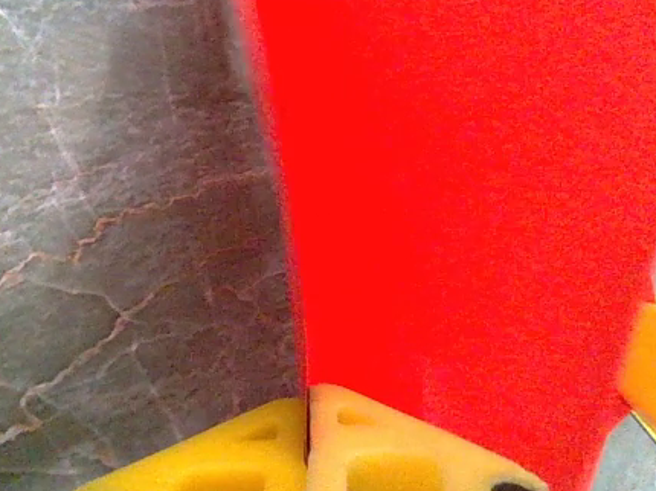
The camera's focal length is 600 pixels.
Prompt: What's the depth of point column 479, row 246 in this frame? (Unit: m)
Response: roughly 0.149 m

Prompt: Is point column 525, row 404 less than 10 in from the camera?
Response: yes

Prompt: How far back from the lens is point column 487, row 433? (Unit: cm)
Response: roughly 15.6 cm

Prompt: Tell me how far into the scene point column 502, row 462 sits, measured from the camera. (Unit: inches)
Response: roughly 2.8 in

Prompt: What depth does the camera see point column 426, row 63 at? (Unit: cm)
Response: roughly 13.7 cm

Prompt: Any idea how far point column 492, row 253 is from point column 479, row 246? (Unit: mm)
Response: roughly 4 mm

